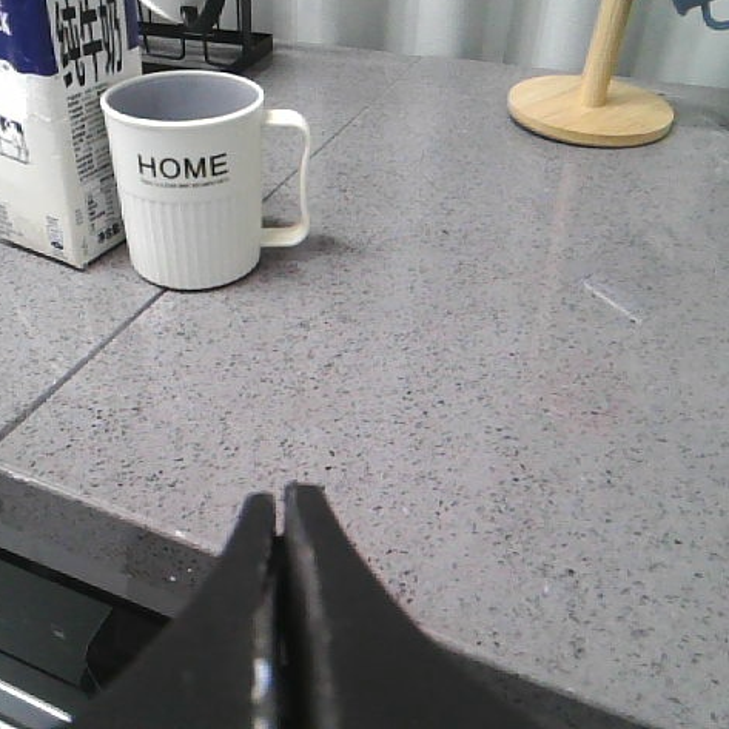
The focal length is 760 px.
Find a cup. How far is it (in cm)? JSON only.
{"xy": [184, 128], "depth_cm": 35.7}
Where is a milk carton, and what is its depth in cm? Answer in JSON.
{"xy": [36, 51], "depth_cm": 36.0}
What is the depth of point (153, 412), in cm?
33.8
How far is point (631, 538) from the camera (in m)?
0.28
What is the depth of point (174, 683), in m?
0.07
